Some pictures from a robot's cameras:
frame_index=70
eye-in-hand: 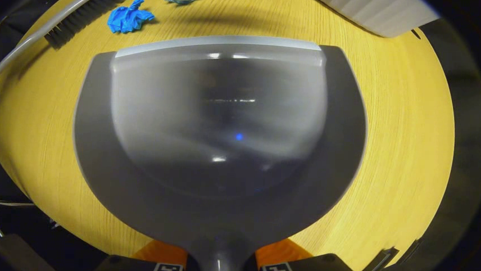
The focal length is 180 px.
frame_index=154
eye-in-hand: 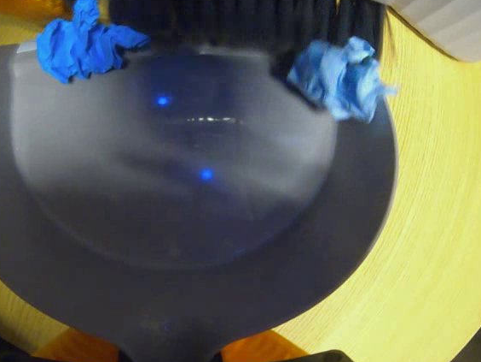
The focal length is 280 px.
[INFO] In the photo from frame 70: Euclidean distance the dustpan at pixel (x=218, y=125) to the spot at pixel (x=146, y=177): 0.07 m
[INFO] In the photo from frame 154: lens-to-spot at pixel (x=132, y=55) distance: 0.12 m
